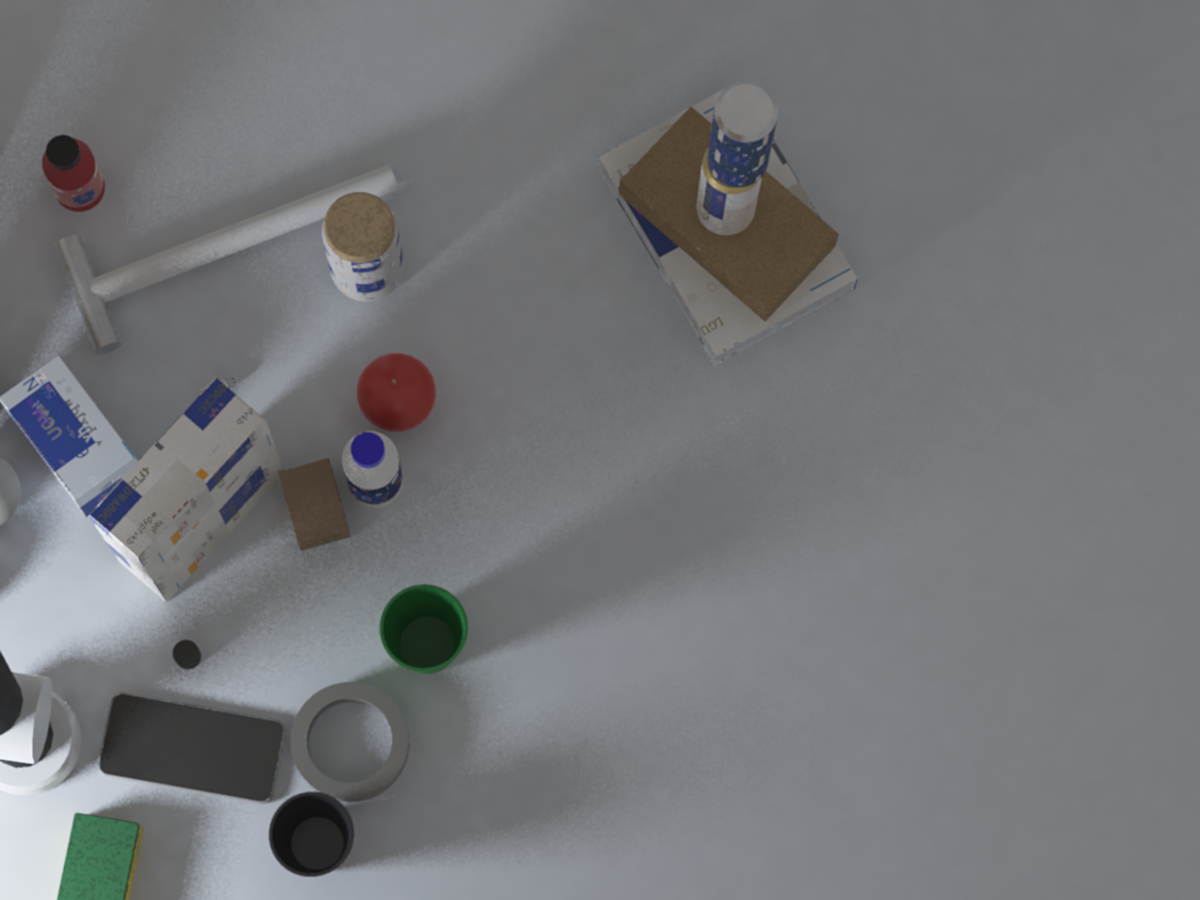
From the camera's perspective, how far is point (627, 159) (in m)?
3.06

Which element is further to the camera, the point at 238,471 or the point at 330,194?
the point at 330,194

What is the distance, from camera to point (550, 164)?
3093 mm

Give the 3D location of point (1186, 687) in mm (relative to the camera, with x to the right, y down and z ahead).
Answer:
(530, 214, 2989)

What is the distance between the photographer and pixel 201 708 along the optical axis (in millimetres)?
2966

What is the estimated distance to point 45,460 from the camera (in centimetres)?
294.6

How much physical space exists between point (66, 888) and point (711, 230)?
0.82m

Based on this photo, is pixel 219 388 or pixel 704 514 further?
pixel 704 514

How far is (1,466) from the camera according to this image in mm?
2964

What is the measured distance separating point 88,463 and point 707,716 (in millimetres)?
598

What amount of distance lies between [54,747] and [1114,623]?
0.96 meters

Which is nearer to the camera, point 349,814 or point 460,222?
point 349,814

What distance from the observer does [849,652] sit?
2993mm

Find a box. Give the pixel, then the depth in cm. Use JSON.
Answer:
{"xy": [744, 255], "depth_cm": 299.4}

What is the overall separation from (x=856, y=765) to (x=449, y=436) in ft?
1.56

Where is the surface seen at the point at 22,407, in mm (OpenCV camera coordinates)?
(-516, -38, 2956)

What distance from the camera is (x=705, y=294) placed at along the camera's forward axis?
3.03m

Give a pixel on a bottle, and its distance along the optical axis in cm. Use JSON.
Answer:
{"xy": [372, 469], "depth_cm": 290.8}

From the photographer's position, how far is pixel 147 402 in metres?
3.04
